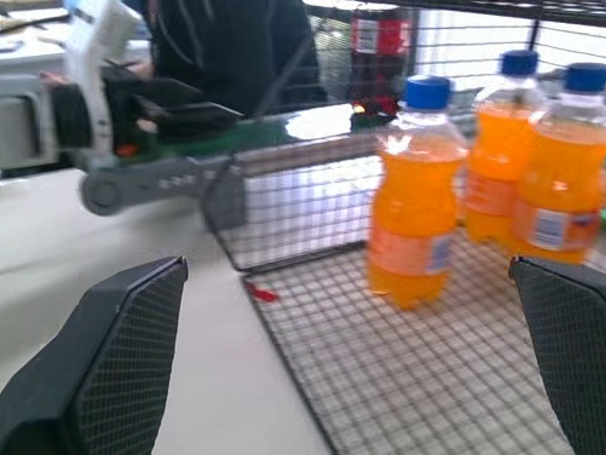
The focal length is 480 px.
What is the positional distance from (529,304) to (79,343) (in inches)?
3.19

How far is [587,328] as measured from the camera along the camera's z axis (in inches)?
2.93

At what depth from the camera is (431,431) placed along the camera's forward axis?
264mm

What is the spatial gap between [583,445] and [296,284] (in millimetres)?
317

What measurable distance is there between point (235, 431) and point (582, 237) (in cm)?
28.5

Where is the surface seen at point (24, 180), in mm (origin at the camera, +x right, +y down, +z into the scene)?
(-332, -56, 571)

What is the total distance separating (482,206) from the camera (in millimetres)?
409

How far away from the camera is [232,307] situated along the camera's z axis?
36.2cm

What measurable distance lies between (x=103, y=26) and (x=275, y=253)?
0.721 ft

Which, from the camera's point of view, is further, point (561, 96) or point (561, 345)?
point (561, 96)

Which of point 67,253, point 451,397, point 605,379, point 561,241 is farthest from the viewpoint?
point 67,253

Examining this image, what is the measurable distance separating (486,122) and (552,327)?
1.104 feet

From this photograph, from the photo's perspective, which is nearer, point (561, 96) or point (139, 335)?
point (139, 335)

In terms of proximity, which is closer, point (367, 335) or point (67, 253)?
point (367, 335)

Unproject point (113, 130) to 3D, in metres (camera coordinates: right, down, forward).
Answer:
(-0.148, -0.076, 0.375)

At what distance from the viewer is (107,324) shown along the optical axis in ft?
0.22

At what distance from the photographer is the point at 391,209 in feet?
1.06

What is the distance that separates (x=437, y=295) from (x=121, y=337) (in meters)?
0.33

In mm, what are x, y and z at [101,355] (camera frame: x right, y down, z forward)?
(-27, 17, 62)

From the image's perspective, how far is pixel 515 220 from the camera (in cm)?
37.3

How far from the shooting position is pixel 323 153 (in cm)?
48.7

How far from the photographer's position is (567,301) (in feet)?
0.26

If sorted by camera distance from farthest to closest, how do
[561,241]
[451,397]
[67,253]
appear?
[67,253], [561,241], [451,397]
